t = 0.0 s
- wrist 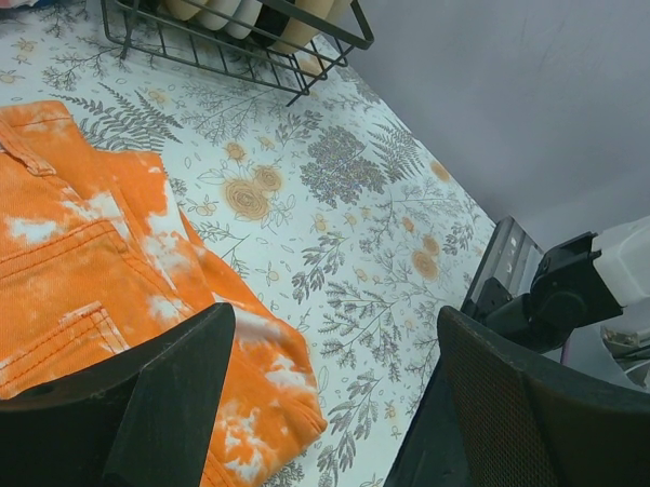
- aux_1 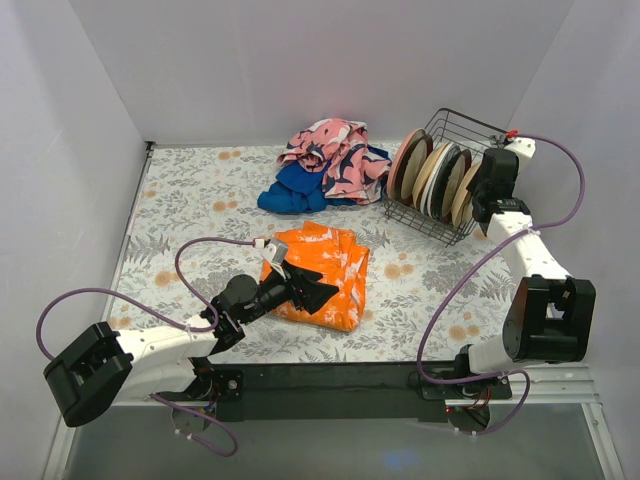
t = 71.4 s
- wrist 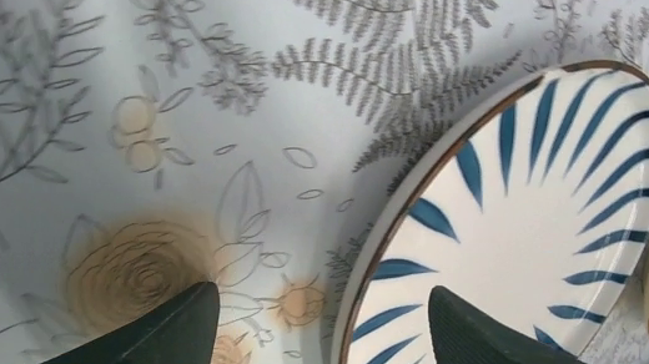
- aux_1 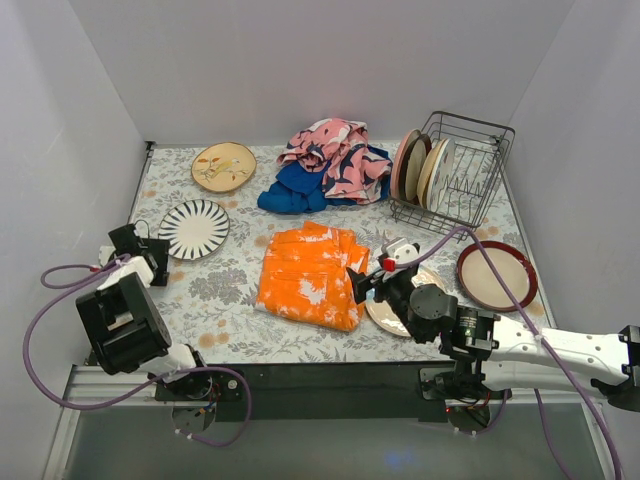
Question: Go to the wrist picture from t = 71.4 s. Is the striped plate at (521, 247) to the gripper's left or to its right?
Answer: Right

